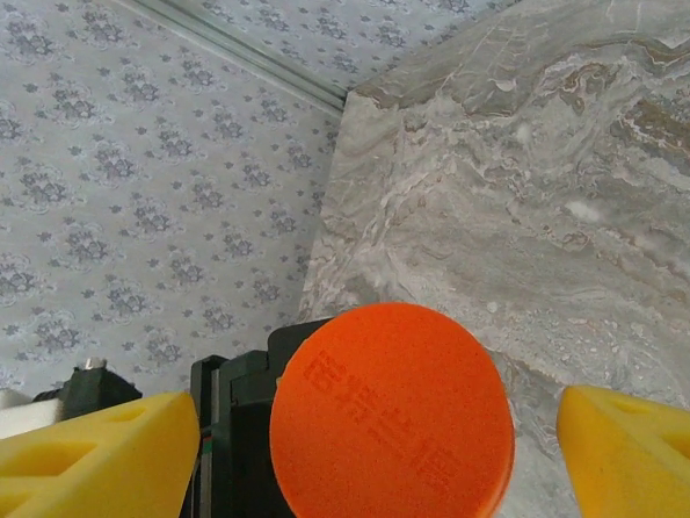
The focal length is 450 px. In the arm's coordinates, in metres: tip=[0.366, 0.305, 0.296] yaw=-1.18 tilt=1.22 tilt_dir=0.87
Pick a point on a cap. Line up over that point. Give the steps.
Cap: at (392, 408)
Going straight down, the gripper lands at: (377, 411)
Error right in the picture ≈ 0.007 m
Error up in the picture ≈ -0.001 m
Picture right, in the arm's axes = (cos(yaw), sin(yaw)) = (cos(-1.18), sin(-1.18)) = (0.381, -0.925)
Picture up, in the arm's axes = (-sin(yaw), cos(yaw)) = (0.925, 0.381)
Move = error right * picture right + error up * picture up = 0.007 * (0.381, -0.925) + (-0.001) * (0.925, 0.381) = (0.002, -0.007) m
Target = tip + move = (0.366, 0.305) + (0.002, -0.007) = (0.368, 0.298) m
Length of the move = sqrt(0.002^2 + (-0.007)^2) = 0.007 m
Lined up before the move (within 0.02 m)? 0.007 < 0.02, so yes
